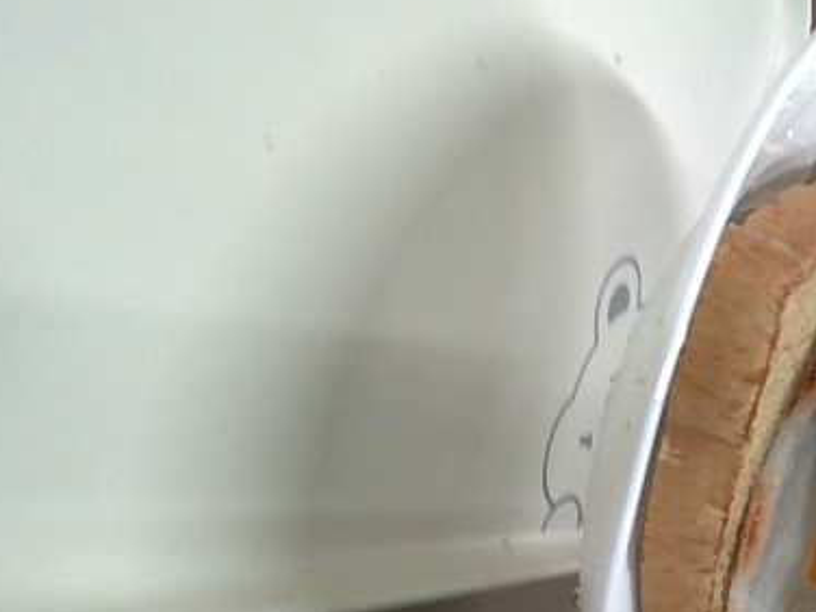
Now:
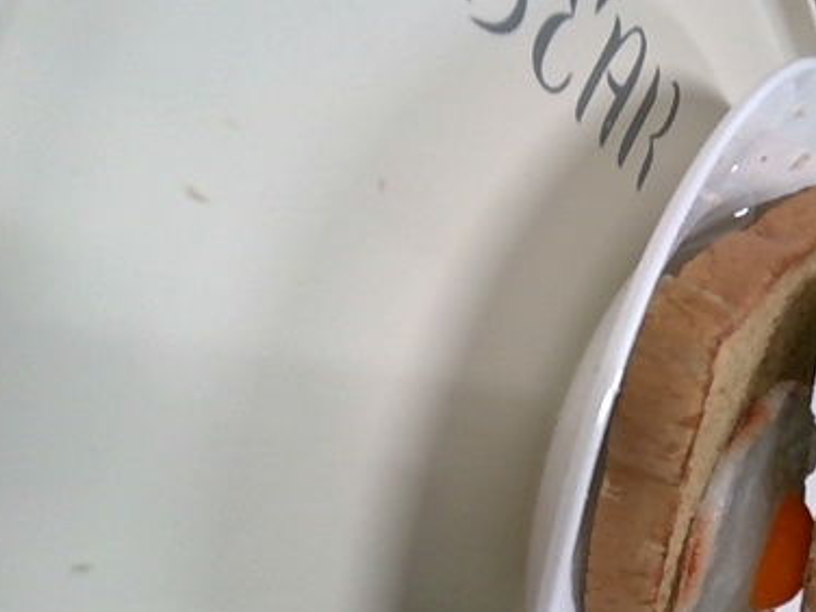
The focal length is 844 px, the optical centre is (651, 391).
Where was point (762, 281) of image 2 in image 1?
moved
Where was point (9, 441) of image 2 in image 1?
out of view
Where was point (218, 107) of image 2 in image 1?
out of view
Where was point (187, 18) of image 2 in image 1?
out of view
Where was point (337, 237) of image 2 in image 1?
out of view
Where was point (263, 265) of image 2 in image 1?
out of view
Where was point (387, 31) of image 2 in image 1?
out of view
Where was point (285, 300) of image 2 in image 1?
out of view
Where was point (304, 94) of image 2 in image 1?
out of view
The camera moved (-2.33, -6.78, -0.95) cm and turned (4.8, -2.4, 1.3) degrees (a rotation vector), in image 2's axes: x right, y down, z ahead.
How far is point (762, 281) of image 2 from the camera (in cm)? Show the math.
Match in image 1: it moved, so can't triangulate
Depth by eye ≈ 17.7 cm
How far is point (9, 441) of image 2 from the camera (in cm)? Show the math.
Match in image 1: out of view, so can't triangulate
Depth by eye ≈ 8.3 cm
